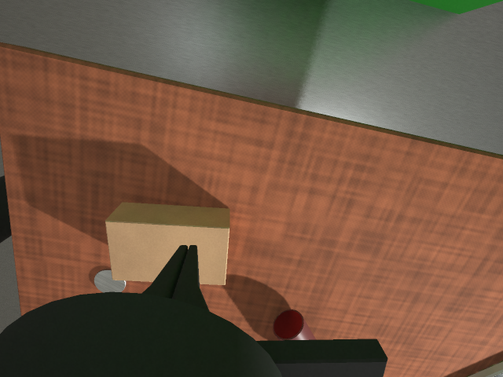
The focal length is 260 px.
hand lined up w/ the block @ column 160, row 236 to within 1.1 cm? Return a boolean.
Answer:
False
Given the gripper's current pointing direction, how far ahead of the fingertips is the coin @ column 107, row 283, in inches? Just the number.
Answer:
2.1
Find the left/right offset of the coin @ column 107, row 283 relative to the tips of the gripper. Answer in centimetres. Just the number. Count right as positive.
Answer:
-7.6
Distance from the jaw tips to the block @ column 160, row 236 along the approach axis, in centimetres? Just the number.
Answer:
3.0
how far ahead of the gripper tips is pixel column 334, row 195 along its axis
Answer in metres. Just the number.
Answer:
0.059
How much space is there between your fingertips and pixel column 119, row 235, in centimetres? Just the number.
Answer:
5.6
